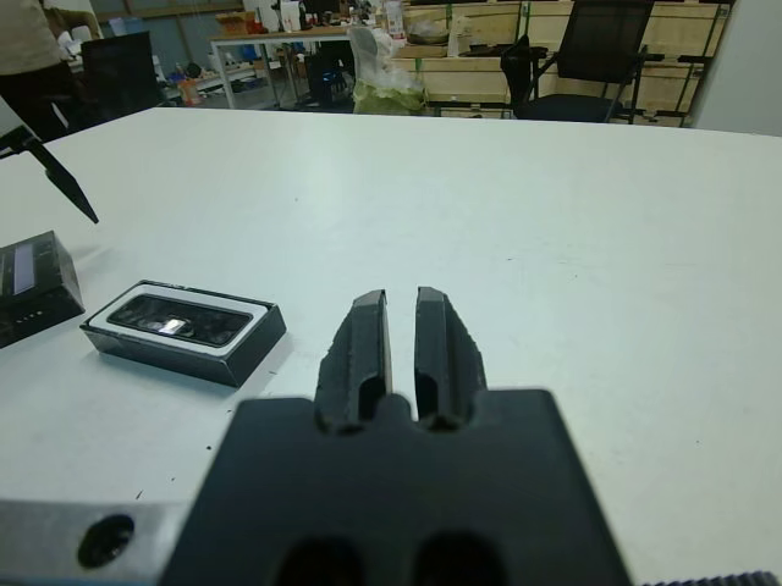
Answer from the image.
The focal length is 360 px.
How far from the camera would you say the box is in millimeters?
192
In the real world, how long is the box in millimeters?
108
